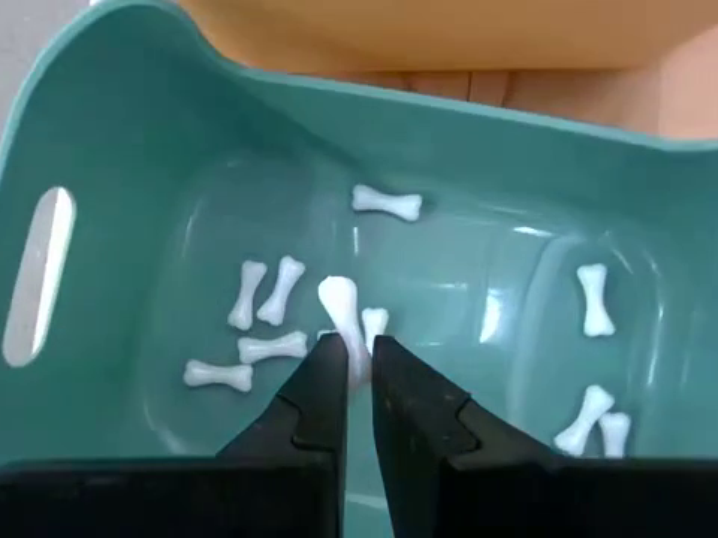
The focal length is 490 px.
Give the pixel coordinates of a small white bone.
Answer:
[340, 313]

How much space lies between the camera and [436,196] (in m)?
0.18

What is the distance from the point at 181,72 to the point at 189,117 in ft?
0.07

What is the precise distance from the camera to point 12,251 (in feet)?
0.36

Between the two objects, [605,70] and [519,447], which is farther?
[605,70]

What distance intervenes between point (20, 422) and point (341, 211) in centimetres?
11.9

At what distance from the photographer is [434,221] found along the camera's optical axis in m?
0.18

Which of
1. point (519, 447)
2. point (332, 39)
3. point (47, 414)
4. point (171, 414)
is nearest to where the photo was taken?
point (519, 447)

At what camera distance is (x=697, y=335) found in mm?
161

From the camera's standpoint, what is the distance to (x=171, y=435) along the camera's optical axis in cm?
16.9

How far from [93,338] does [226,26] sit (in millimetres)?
103

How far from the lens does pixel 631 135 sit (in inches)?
5.30

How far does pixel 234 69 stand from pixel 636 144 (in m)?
0.11

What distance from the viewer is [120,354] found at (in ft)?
0.52

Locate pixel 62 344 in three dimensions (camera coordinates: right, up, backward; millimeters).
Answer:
(-86, -22, -132)

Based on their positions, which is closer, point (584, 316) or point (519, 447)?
point (519, 447)

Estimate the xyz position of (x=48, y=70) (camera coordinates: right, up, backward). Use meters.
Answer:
(-0.072, 0.046, -0.106)

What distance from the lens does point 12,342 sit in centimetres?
12.0
